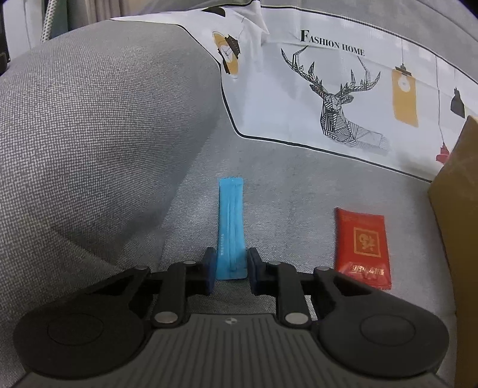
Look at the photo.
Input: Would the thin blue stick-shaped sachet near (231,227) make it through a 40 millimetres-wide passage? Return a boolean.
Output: True
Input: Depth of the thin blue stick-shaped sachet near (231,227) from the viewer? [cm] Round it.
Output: 18 centimetres
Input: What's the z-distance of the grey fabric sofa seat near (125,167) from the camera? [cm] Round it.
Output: 11 centimetres
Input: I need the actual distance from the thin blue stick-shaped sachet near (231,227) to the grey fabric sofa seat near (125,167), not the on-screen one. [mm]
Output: 102 millimetres
